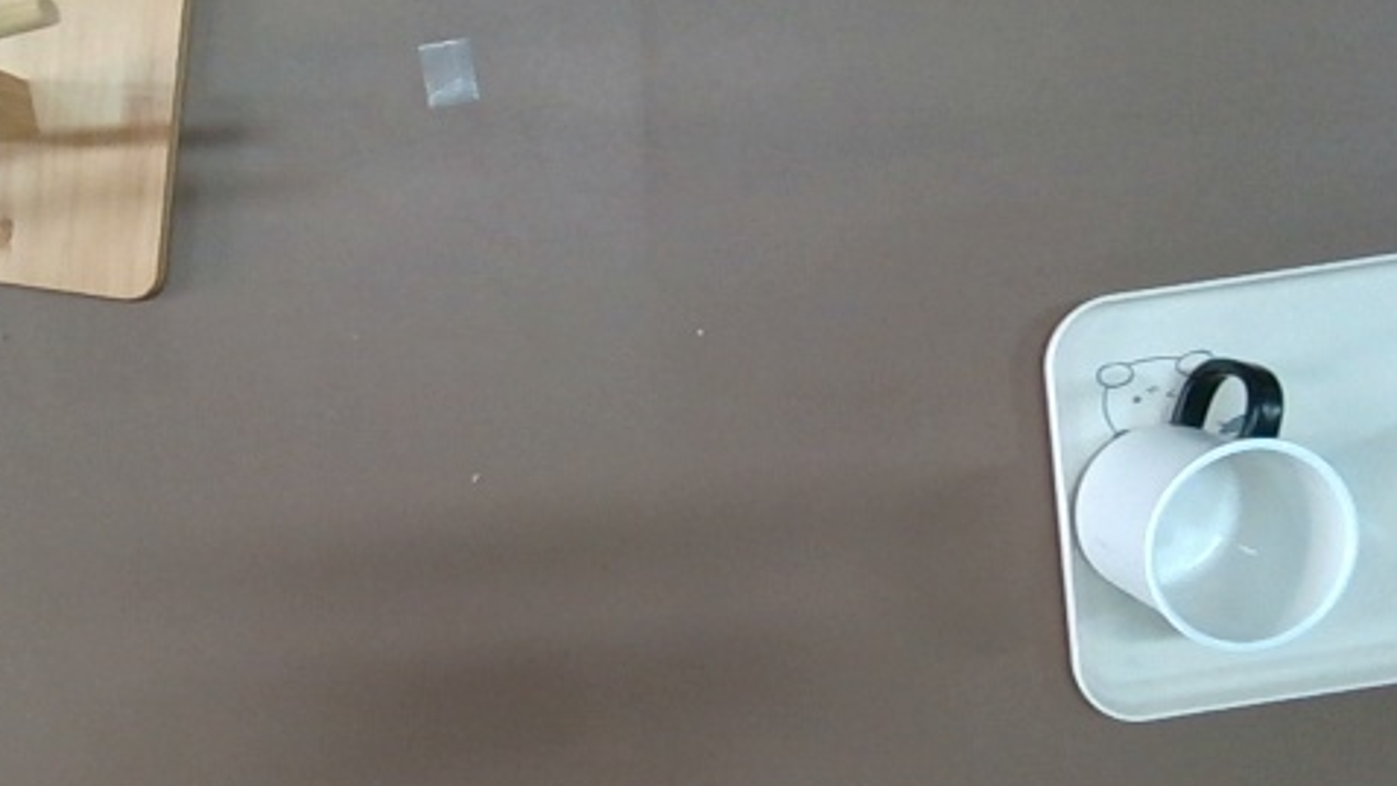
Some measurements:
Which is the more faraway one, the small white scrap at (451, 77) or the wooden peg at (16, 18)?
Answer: The small white scrap
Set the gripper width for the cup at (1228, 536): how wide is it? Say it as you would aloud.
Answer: Four inches
